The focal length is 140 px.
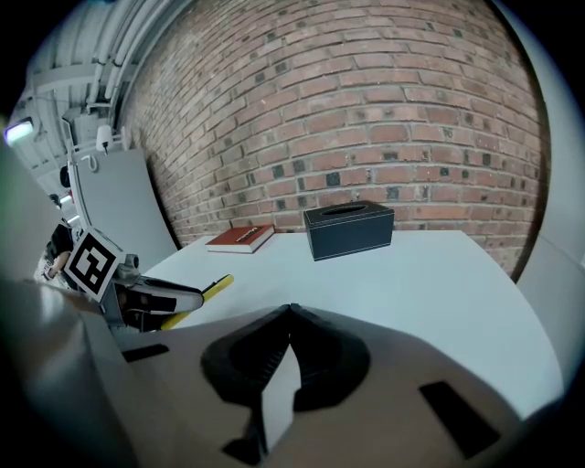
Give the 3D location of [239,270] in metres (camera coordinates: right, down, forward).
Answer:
(-0.143, 0.096, 0.356)

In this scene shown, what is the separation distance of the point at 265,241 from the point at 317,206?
22.0 centimetres

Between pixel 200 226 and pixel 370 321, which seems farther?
pixel 200 226

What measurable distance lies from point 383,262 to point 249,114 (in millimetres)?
596

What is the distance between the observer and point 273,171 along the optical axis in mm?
445

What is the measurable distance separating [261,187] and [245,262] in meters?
0.277

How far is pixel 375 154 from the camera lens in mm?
316

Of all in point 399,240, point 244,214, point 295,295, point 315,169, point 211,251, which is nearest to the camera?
point 295,295

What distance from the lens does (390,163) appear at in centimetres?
31.0

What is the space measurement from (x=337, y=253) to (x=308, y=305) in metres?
0.145

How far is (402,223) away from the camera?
0.363m

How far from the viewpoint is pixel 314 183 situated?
417 mm

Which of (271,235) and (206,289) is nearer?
(206,289)

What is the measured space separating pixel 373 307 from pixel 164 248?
47.66 inches

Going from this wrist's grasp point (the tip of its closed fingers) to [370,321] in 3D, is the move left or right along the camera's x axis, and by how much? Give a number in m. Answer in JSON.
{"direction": "right", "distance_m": 0.117}

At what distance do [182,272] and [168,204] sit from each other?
730 millimetres

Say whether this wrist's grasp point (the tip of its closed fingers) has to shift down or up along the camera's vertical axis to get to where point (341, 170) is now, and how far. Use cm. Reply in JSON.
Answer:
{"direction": "up", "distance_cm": 24.2}

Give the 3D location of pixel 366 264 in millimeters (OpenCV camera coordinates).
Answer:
(158, 63, 268)

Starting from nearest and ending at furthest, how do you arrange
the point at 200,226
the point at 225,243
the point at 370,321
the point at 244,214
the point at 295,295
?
the point at 370,321 → the point at 295,295 → the point at 225,243 → the point at 244,214 → the point at 200,226

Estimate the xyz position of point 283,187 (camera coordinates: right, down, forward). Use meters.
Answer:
(-0.030, -0.162, 0.461)

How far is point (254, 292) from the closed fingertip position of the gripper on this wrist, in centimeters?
19.1

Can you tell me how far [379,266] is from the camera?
9.95 inches

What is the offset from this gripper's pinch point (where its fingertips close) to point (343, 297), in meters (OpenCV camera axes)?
(0.092, 0.052, 0.106)

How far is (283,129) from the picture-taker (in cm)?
37.0

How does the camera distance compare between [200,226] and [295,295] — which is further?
[200,226]

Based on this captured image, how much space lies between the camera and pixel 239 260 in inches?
15.89

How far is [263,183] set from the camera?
0.479 m
